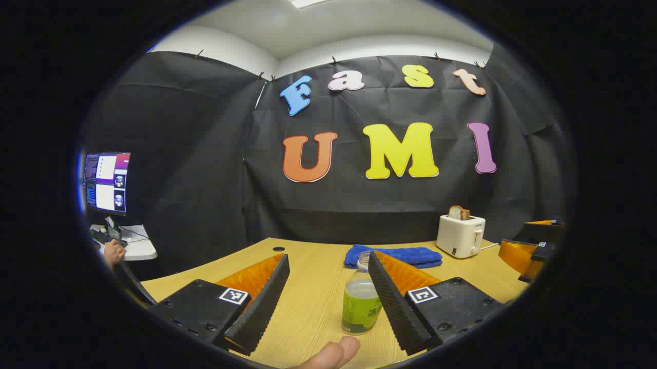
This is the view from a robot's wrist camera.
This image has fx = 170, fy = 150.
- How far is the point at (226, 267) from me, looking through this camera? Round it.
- roughly 41 cm
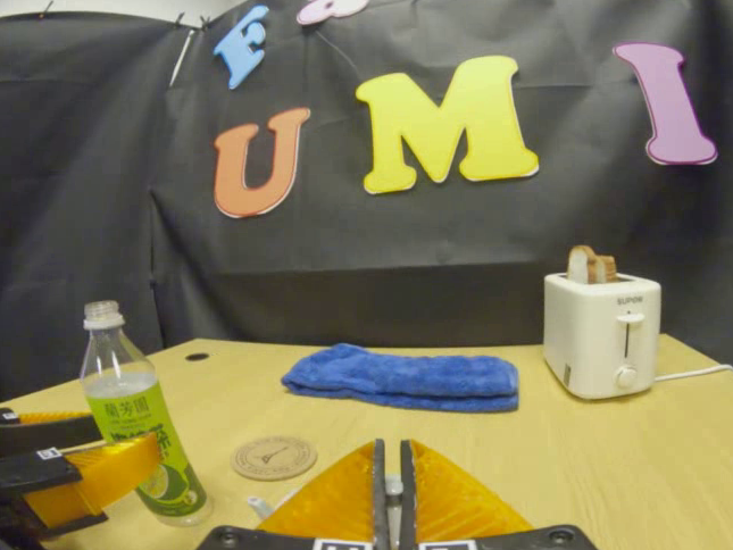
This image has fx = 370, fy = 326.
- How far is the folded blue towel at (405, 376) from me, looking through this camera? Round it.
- roughly 48 cm
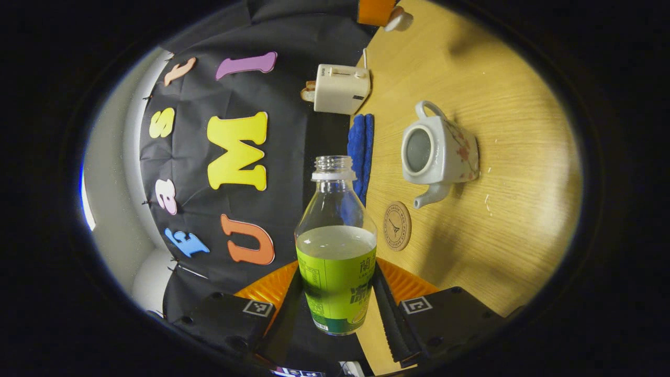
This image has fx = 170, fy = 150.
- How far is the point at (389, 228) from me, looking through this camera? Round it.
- roughly 29 cm
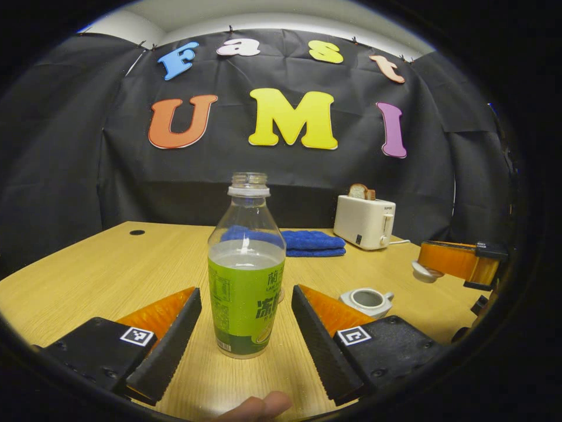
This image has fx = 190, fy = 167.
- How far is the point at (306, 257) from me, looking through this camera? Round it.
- roughly 44 cm
